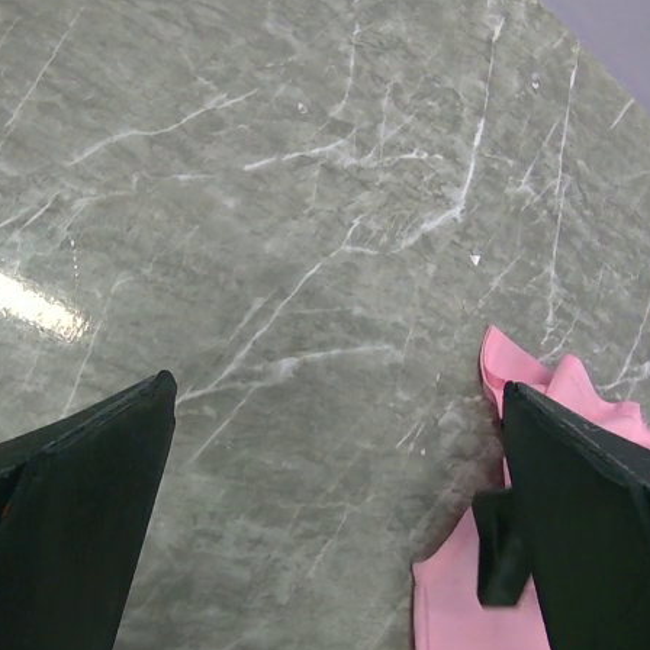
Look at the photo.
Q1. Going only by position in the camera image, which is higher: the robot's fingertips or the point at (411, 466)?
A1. The robot's fingertips.

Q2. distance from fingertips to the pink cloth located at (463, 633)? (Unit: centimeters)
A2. 32.2 cm.

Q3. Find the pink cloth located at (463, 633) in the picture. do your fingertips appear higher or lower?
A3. Higher.

